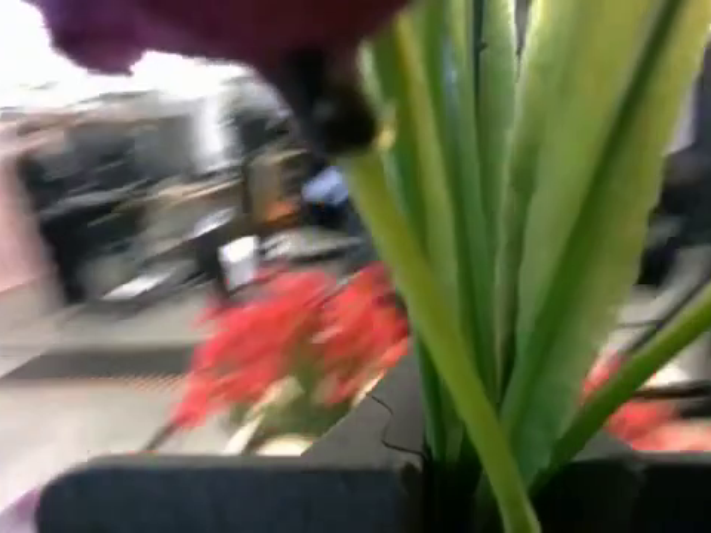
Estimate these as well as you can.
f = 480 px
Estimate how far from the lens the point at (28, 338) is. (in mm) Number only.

3730

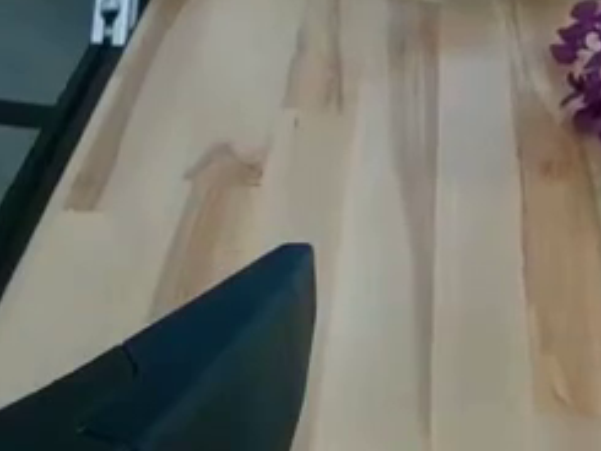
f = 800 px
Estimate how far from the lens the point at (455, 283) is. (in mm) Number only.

375

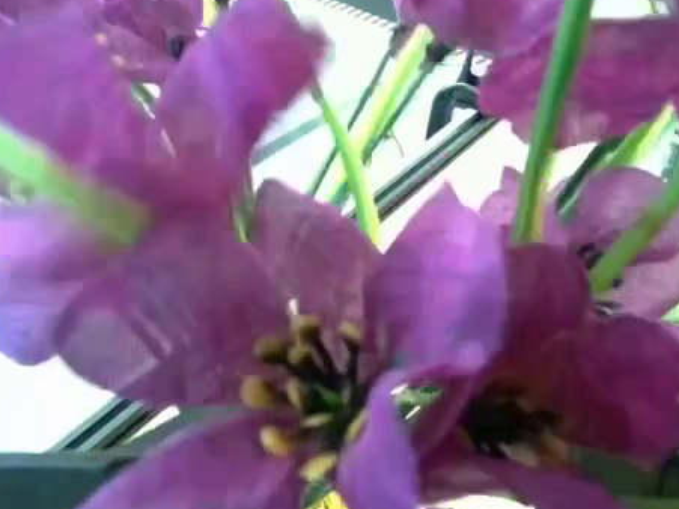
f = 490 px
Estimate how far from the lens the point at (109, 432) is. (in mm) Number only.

329

